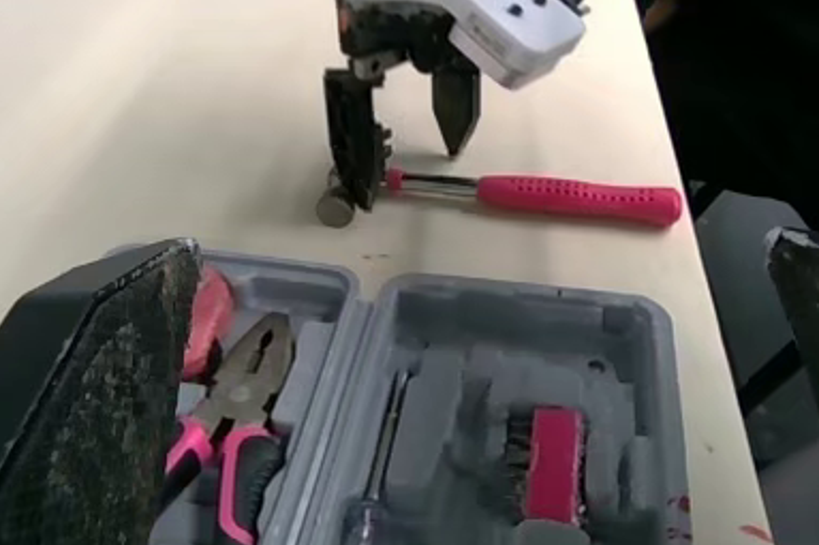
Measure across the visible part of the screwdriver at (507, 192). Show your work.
Real span ≈ 14.4 cm
Opposite edges: (388, 181), (681, 209)
Span in pixels = √((681 − 388)² + (209 − 181)²) = 294 px
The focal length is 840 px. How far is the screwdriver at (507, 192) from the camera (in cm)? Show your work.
Distance = focal length × real span ÷ span in pixels = 840 × 14.4 ÷ 294 = 41.1 cm
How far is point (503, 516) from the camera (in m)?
0.27
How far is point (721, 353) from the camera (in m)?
0.34
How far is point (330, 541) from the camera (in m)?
0.26
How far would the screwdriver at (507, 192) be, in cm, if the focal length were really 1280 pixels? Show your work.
Distance = focal length × real span ÷ span in pixels = 1280 × 14.4 ÷ 294 = 62.7 cm
